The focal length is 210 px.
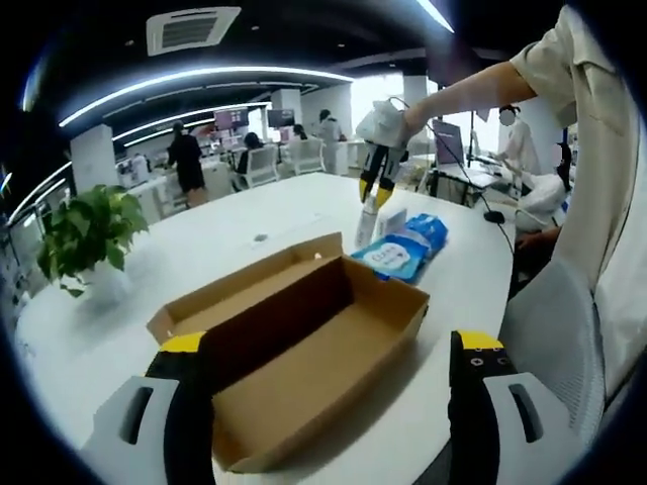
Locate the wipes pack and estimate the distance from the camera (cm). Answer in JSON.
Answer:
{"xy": [405, 250], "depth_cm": 44.4}

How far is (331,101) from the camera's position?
5293 millimetres

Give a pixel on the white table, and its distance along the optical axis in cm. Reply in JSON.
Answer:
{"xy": [203, 252], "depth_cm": 53.0}

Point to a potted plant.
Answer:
(86, 228)

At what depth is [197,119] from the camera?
4598mm

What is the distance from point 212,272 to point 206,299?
13.2cm

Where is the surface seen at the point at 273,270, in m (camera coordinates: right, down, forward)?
(-0.119, 0.061, 0.425)

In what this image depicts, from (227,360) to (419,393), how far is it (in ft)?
0.823

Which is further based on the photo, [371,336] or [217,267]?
[217,267]

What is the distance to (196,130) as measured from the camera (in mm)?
4552

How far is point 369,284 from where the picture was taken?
1.033 feet

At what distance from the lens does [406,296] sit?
0.267 metres

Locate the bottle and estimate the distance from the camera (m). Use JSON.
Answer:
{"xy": [366, 224], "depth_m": 0.435}

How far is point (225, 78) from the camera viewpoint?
3.515 metres

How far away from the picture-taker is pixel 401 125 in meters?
0.303

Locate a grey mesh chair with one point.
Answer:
(552, 333)

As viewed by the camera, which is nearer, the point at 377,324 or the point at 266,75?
the point at 377,324

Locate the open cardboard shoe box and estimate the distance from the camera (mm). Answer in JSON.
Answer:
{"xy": [304, 349], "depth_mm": 280}

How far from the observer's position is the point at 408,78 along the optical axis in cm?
380.7

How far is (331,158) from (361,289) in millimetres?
3889

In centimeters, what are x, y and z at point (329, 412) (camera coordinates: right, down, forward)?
(-0.2, 15.2, 14.4)

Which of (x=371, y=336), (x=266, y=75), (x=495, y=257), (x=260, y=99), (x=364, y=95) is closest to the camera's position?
(x=371, y=336)

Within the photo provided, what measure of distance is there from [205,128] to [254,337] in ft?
21.617
